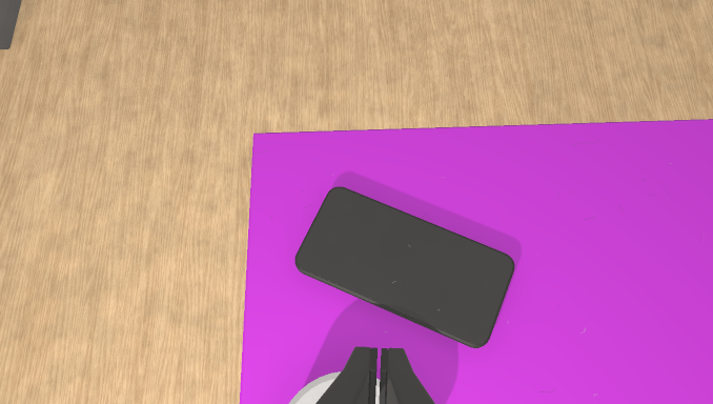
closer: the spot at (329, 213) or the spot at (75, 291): The spot at (329, 213)
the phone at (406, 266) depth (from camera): 39.0 centimetres
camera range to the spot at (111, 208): 139.9 centimetres
